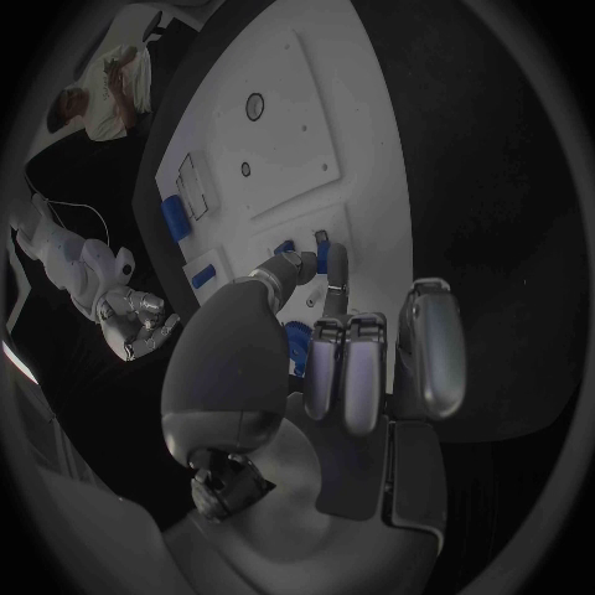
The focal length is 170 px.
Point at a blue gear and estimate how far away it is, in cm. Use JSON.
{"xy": [298, 334], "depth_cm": 21.8}
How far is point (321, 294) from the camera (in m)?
0.19
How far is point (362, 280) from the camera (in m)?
0.16
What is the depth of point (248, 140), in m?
0.13
